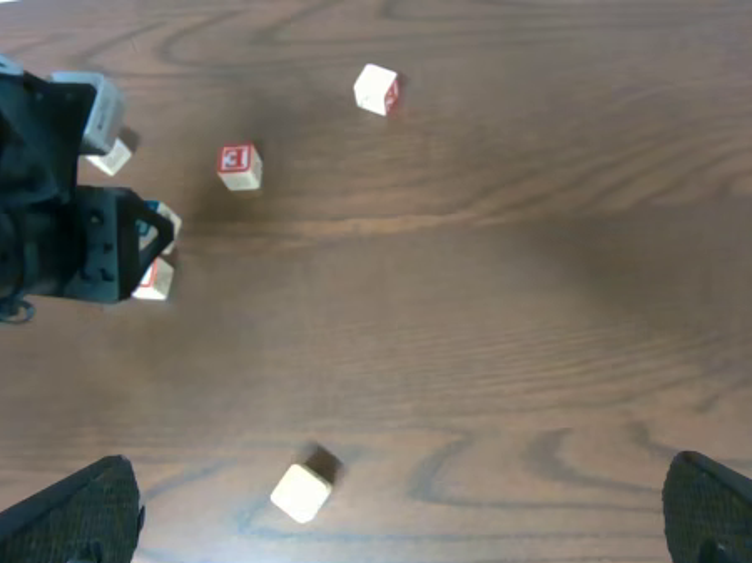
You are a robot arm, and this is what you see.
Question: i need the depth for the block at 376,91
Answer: 49.3 cm, roughly.

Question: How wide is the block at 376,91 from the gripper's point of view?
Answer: About 4.4 cm, judging by the image.

